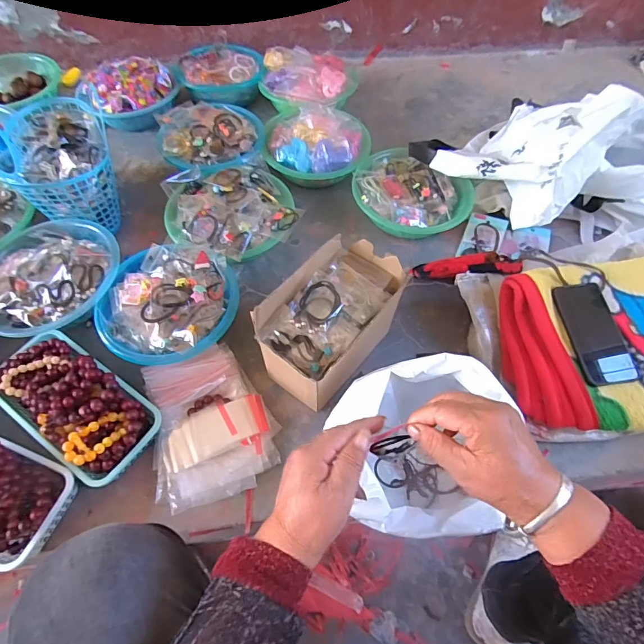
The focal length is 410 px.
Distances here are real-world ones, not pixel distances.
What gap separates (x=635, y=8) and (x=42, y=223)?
1681mm

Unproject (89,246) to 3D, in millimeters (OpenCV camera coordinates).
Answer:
(-404, -131, 708)

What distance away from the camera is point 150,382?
1.994 feet

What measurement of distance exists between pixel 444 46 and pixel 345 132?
61.9cm

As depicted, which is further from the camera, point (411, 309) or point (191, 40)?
point (191, 40)

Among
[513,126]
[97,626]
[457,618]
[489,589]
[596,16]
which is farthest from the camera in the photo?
[596,16]

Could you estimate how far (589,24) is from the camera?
4.058 feet

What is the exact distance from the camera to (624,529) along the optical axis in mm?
280

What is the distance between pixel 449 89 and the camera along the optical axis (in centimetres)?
112.3

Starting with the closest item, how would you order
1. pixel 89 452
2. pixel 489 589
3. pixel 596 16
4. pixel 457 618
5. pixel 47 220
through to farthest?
1. pixel 89 452
2. pixel 489 589
3. pixel 457 618
4. pixel 47 220
5. pixel 596 16

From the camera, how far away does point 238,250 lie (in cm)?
71.7

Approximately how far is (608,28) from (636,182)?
0.829 meters

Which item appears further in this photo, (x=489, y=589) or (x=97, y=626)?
(x=489, y=589)

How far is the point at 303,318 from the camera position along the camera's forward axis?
54.8 cm

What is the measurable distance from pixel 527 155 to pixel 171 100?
815 millimetres

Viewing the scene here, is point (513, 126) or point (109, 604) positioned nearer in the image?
point (109, 604)

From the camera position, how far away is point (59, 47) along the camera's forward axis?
1084 mm

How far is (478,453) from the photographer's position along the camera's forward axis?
11.93 inches

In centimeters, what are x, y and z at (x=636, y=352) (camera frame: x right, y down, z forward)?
(47.4, 4.5, 61.5)

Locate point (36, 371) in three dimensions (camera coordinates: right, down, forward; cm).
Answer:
(-41.0, 7.1, 58.5)

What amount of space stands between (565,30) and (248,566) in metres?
1.633

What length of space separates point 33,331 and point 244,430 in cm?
37.0

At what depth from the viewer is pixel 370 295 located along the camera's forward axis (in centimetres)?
56.8
